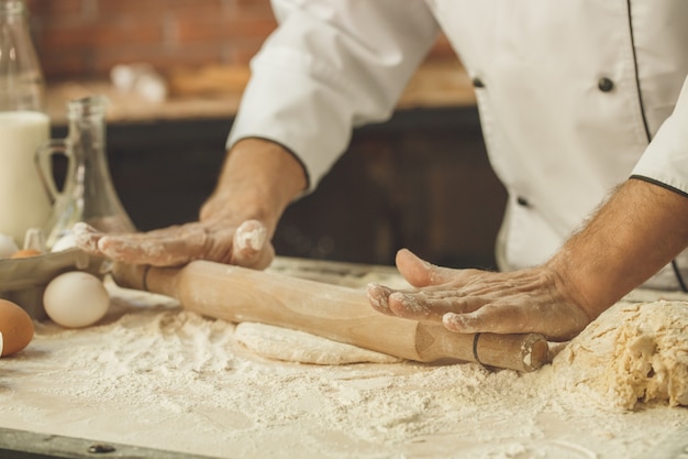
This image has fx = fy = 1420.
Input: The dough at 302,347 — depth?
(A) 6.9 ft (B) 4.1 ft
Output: B
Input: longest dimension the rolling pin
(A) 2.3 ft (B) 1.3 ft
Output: B
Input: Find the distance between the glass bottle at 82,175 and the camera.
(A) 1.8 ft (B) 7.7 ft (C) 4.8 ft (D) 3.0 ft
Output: C
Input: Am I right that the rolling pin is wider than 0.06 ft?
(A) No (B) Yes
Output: B
